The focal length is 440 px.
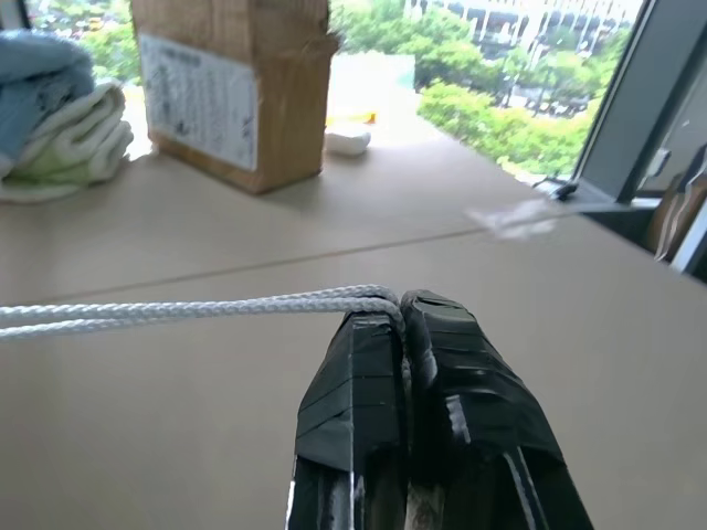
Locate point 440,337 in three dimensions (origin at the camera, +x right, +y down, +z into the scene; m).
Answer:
(0.015, 0.012, 0.071)

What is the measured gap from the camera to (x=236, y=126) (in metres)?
0.35

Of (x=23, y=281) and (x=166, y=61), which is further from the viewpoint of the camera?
(x=166, y=61)

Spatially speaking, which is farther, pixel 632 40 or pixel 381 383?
pixel 632 40

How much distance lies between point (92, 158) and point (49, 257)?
110 millimetres

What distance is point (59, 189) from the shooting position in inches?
13.17

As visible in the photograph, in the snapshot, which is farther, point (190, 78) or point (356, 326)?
point (190, 78)

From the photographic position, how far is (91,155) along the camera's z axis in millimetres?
340

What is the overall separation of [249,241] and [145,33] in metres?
0.21

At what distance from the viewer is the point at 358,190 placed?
1.331 feet

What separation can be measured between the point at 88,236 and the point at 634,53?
1.09 m

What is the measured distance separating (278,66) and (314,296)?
294mm

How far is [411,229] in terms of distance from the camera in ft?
1.17

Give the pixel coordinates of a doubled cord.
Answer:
(165, 313)

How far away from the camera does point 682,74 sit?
0.84m

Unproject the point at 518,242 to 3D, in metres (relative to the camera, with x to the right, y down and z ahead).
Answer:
(0.140, -0.019, 0.358)

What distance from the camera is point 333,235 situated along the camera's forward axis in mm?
334

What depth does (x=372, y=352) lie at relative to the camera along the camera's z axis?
7.0 cm
